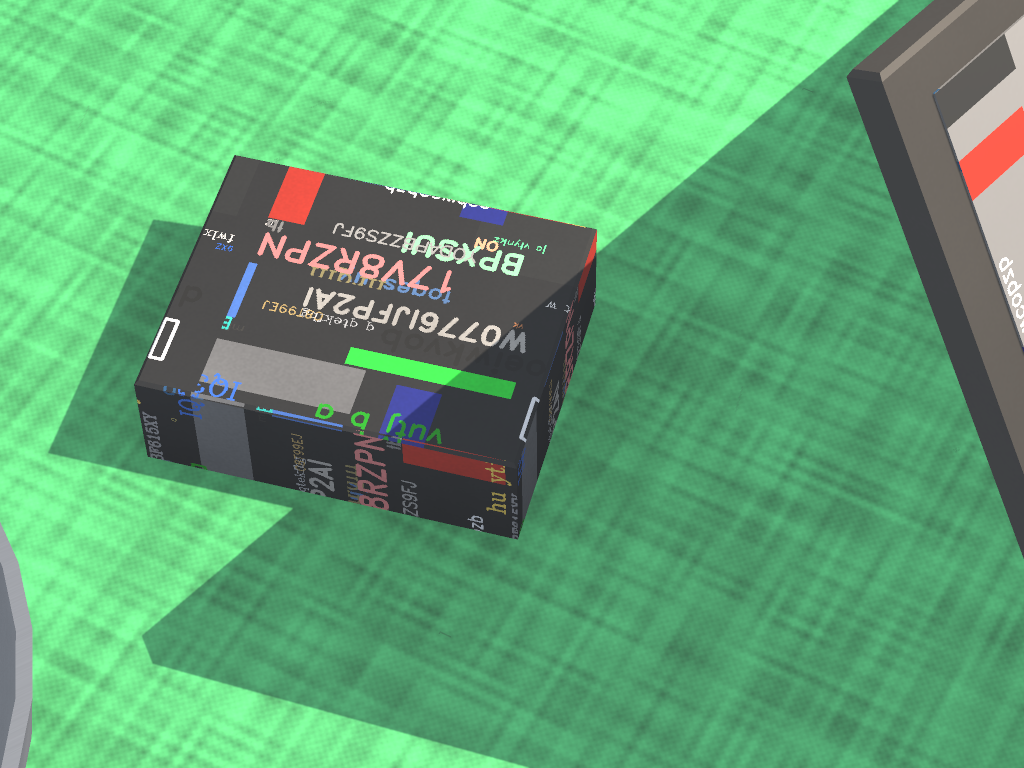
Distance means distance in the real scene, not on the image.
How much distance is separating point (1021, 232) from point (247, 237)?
0.203 m

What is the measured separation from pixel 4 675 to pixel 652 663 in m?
0.135

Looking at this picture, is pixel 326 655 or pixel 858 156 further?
pixel 858 156

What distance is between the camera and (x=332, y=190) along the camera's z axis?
64.9cm

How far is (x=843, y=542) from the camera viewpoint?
0.626 metres

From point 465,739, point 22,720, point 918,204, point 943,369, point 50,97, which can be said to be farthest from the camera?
point 50,97

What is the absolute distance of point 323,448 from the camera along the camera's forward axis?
61.8cm

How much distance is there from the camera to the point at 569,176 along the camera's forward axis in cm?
68.7

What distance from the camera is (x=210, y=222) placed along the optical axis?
0.644m

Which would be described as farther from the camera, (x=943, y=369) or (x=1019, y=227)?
(x=943, y=369)

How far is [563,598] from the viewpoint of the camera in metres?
0.618

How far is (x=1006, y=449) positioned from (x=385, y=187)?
0.616ft

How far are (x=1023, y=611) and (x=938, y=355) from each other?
0.068 meters

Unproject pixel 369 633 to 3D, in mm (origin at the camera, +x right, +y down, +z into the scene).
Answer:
(-29, 52, 613)

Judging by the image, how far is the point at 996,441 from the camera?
0.510 meters

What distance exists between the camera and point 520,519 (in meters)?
0.624

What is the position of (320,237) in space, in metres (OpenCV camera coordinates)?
(-0.041, -0.032, 0.641)
